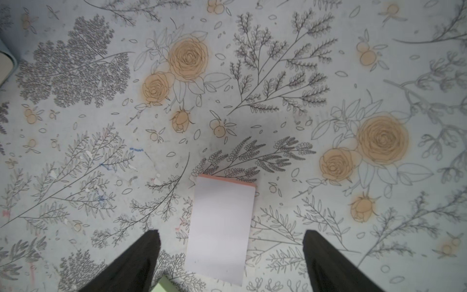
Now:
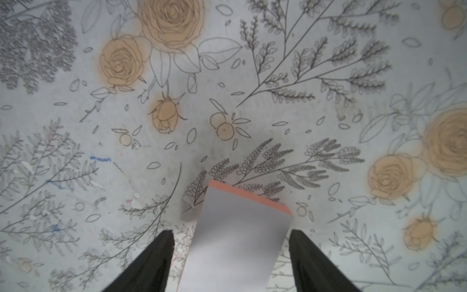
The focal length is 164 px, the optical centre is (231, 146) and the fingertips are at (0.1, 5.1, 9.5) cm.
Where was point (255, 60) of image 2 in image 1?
[239, 86]
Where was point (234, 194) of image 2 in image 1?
[217, 180]
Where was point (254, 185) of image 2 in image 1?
[238, 169]
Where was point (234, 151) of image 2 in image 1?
[225, 145]
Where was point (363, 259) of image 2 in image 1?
[320, 228]
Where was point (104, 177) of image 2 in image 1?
[138, 162]
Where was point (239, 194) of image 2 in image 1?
[221, 179]
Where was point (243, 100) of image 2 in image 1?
[231, 111]
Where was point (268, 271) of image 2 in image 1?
[245, 236]
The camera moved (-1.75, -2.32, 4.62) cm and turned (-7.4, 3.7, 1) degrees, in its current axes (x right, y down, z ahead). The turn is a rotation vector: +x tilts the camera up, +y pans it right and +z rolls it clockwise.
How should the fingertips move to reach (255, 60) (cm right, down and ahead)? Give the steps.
Match in image 1: (239, 86)
Lens distortion: small
Without the rotation = (239, 86) rotated by (7.4, -3.7, -1) degrees = (227, 61)
Shift in x = 227 - 255 = -28 px
Pixels from centre = 227 - 231 = -4 px
Depth = (focal length * move right - pixels from centre * move ahead) / shift = (164 * (-1.75) - (-4) * 4.62) / (-28) = (-287 - (-18.48)) / (-28) = -268.52 / (-28) = 9.6 cm
Right of the camera ≈ 1.4 cm
Down from the camera ≈ -4.7 cm
From the fingertips = (right, down, depth) - fingertips = (1.4, -4.7, 9.6) - (0.1, 5.1, 9.5) = (1.3, -9.8, 0.1) cm
Between the fingers? no
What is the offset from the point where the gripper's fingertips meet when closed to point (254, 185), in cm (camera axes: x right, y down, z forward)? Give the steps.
Match in image 1: (238, 169)
Lens distortion: small
Without the rotation = (238, 169) rotated by (7.4, -3.7, -1) degrees = (228, 148)
Shift in y = 148 - 185 = -37 px
Pixels from centre = 148 - 146 = 2 px
Depth = (focal length * move down - pixels from centre * move ahead) / shift = (164 * (-2.32) - 2 * 4.62) / (-37) = (-380.48 - 9.24) / (-37) = -389.72 / (-37) = 10.5 cm
Right of the camera = (x - centre x) * depth / focal length = (254 - 231) * 10.5 / 164 = 1.5 cm
Down from the camera = (y - centre y) * depth / focal length = (185 - 146) * 10.5 / 164 = 2.5 cm
From the fingertips = (right, down, depth) - fingertips = (1.5, 2.5, 10.5) - (0.1, 5.1, 9.5) = (1.4, -2.6, 1.0) cm
Between the fingers? no
